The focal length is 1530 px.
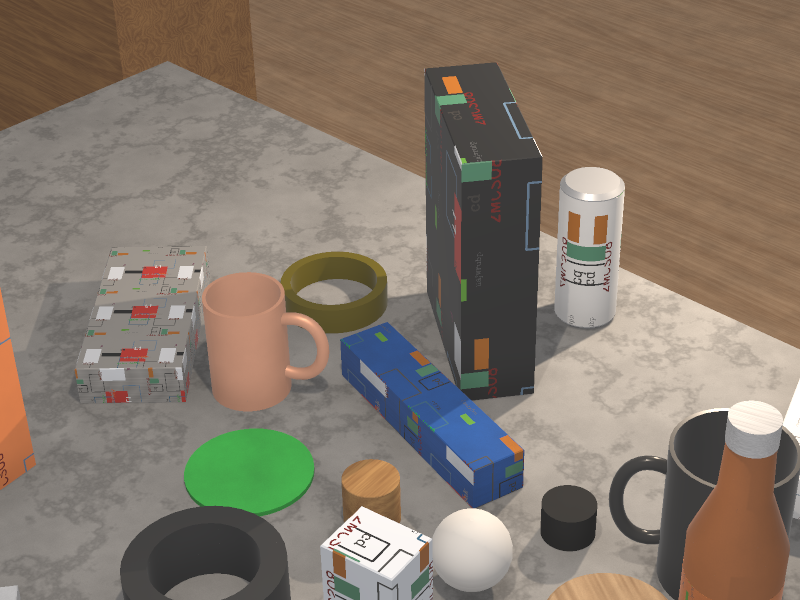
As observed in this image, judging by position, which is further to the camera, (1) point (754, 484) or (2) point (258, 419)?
(2) point (258, 419)

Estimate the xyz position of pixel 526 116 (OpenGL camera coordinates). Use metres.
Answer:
(0.264, 0.383, -3.188)

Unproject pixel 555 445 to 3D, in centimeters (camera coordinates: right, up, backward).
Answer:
(12.1, -11.3, -118.7)

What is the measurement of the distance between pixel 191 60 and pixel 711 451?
72.83 inches

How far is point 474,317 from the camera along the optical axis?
1188 millimetres

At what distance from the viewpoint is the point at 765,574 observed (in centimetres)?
87.5

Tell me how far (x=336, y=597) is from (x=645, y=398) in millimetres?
461

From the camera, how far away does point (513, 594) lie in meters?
1.056

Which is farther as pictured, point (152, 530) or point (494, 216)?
point (494, 216)

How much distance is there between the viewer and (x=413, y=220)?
1.467 m

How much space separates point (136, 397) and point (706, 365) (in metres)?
0.469

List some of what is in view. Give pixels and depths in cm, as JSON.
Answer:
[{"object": "box", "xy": [144, 326], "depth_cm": 126.9}, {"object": "mug", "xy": [254, 341], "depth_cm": 119.2}]

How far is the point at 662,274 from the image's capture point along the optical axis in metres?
2.688

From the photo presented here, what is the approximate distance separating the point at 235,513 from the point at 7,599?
0.541 feet

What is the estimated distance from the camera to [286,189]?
152.0 centimetres

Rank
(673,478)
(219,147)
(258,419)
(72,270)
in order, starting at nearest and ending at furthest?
1. (673,478)
2. (258,419)
3. (72,270)
4. (219,147)

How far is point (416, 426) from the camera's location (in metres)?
1.168

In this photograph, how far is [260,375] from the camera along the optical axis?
47.71 inches
